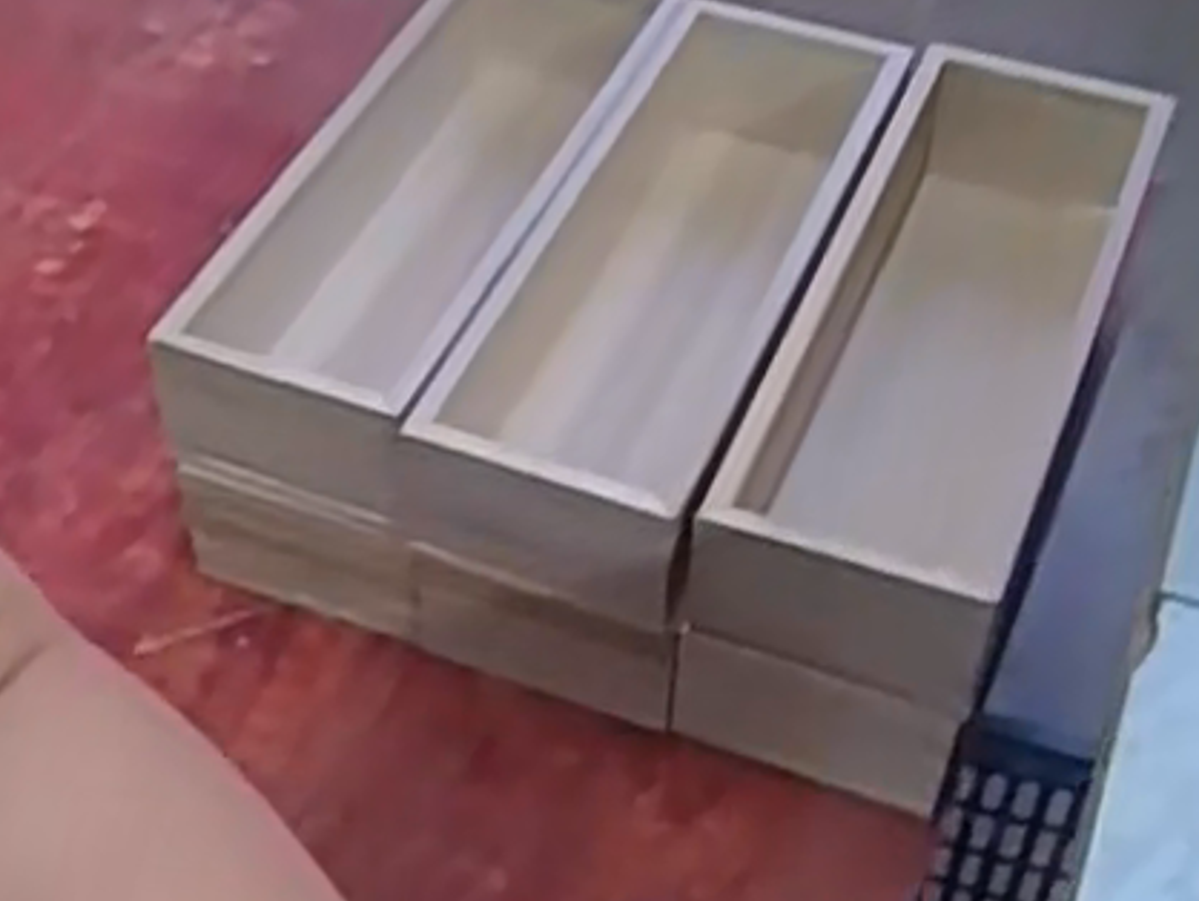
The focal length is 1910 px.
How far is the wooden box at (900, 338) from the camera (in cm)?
71.7
